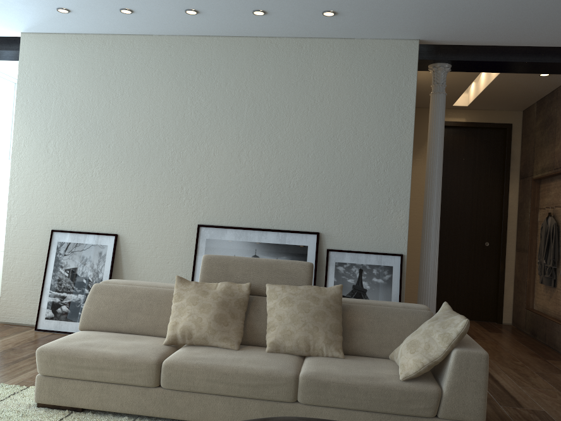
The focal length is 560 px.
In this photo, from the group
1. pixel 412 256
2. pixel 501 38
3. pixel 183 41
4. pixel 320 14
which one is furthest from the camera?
pixel 412 256

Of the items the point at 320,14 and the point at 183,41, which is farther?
the point at 183,41

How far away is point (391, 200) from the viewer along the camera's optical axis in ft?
17.2

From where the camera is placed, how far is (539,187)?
7.38 meters

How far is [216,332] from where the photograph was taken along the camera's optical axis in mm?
3507

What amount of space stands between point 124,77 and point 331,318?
3.44 metres

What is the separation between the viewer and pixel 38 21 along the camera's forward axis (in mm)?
5368

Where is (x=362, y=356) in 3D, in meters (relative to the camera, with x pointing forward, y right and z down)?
(3.58, 0.52, 0.92)

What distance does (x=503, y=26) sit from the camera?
4812 millimetres

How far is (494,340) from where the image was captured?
6.57m

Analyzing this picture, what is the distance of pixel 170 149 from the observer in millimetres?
5514

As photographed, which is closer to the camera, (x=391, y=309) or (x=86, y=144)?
(x=391, y=309)

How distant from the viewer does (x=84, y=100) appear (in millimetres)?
5640

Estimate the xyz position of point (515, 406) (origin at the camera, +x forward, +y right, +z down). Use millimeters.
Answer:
(4068, 1686, 1401)

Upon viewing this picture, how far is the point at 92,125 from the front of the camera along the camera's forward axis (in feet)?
18.4

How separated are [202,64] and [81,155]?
5.02 feet

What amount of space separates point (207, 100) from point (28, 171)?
1994 mm

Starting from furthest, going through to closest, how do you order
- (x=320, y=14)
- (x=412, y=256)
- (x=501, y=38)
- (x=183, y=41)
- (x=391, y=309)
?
(x=412, y=256), (x=183, y=41), (x=501, y=38), (x=320, y=14), (x=391, y=309)

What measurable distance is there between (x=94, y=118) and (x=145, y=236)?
131 centimetres

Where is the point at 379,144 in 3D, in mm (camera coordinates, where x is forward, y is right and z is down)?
(5274, 930, -623)

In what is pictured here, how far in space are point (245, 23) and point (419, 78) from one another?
8.12 feet

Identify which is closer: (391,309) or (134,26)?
(391,309)

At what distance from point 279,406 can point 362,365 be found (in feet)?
1.84
